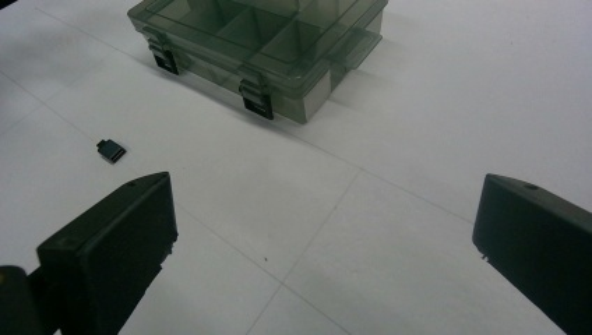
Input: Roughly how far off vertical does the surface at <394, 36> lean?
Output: 90 deg.
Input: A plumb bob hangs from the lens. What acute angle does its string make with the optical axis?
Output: 32 deg.
